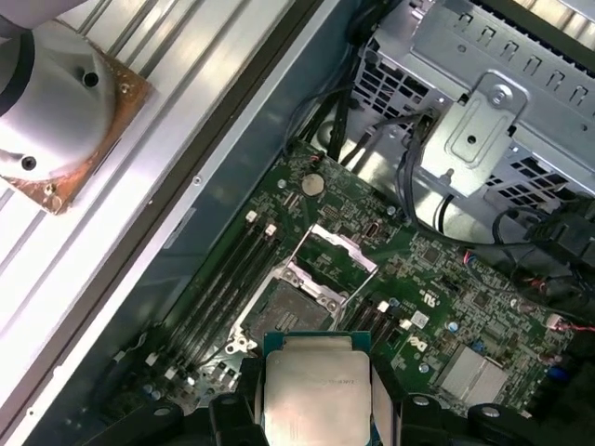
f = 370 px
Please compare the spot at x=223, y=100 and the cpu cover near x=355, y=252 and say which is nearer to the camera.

the spot at x=223, y=100

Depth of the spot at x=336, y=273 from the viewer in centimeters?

33 cm

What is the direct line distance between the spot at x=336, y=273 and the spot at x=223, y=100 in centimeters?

19 cm

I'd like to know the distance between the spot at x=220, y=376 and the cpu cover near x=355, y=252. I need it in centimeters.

16 cm

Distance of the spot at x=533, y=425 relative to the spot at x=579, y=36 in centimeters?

39 cm

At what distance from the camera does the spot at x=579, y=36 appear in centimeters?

34 cm

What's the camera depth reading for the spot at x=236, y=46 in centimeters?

36 cm

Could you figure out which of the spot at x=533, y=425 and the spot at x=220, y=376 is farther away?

the spot at x=220, y=376

